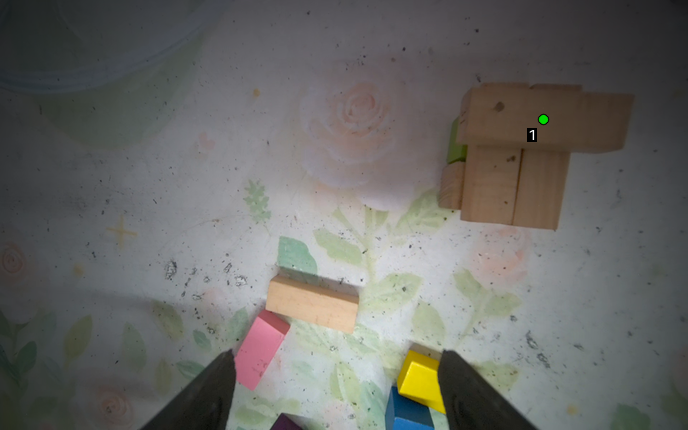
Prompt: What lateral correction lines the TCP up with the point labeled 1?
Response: About 10.7 cm to the right.

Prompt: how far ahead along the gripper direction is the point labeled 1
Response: 7.0 cm ahead.

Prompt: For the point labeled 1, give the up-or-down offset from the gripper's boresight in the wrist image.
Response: 7.8 cm up in the wrist view.

